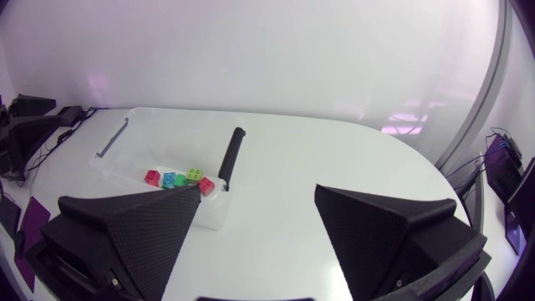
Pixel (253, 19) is thirty-two centimetres above the table.
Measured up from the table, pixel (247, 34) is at twenty-seven centimetres.
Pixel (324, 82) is thirteen centimetres above the table.
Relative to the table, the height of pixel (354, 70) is nineteen centimetres.
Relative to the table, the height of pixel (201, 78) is twelve centimetres.
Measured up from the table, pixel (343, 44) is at twenty-seven centimetres.
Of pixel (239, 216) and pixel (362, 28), pixel (239, 216) is lower.
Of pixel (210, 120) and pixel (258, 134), pixel (210, 120) is higher.
